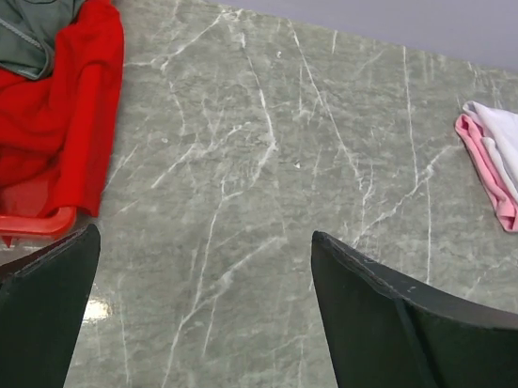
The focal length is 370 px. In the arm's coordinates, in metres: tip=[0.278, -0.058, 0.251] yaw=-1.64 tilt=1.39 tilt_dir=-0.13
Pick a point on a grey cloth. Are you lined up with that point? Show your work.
Grey cloth: at (6, 13)
Going straight down, the gripper lands at: (138, 325)
Gap right in the image ~ -0.173 m
Gap up in the image ~ 0.276 m
Image right, in the arm's axes = (cos(yaw), sin(yaw)) = (cos(-1.64), sin(-1.64)) = (-0.069, -0.998)
Image up, in the arm's axes = (-sin(yaw), cos(yaw)) = (0.998, -0.069)
Move = gap right * image right + gap up * image up = -0.173 * (-0.069, -0.998) + 0.276 * (0.998, -0.069) = (0.287, 0.154) m
Target = tip + move = (0.278, -0.058) + (0.287, 0.154) = (0.565, 0.096) m
Distance to move = sqrt(0.287**2 + 0.154**2) = 0.326 m
Lined up (within 0.02 m)? 0.326 >= 0.02, so no
